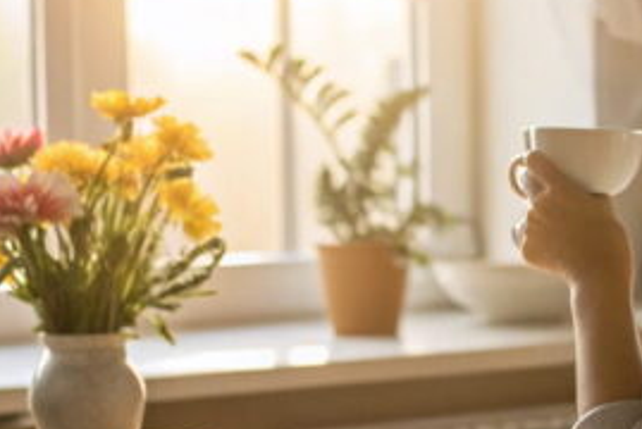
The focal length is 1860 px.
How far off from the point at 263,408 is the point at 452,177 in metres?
0.88

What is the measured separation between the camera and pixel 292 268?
3516mm

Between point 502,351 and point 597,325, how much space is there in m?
1.52

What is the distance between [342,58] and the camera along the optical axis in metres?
3.62

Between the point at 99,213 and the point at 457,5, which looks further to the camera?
the point at 457,5

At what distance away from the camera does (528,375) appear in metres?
3.38

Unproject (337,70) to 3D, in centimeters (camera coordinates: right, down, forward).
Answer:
(3, -28, 361)

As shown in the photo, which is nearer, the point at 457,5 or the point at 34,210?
the point at 34,210

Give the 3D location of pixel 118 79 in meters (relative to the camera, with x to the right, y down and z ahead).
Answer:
(-0.36, -0.24, 3.30)

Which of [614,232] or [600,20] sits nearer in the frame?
[614,232]

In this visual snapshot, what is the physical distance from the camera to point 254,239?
3505 millimetres

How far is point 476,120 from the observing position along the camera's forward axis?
379 centimetres

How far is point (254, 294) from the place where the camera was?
11.4 feet

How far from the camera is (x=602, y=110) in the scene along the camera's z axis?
11.6ft

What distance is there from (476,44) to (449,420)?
93 cm

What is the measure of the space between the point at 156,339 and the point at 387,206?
1.67 ft

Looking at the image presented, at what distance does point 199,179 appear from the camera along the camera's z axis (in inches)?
136

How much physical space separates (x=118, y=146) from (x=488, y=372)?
1371mm

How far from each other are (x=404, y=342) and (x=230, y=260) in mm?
419

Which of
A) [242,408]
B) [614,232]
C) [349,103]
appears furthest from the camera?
[349,103]

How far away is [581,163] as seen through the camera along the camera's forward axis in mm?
1707

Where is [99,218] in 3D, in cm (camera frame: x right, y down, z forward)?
(-25, 0, 215)

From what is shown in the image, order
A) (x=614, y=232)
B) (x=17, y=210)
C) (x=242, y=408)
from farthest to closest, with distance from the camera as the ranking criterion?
(x=242, y=408) > (x=17, y=210) > (x=614, y=232)
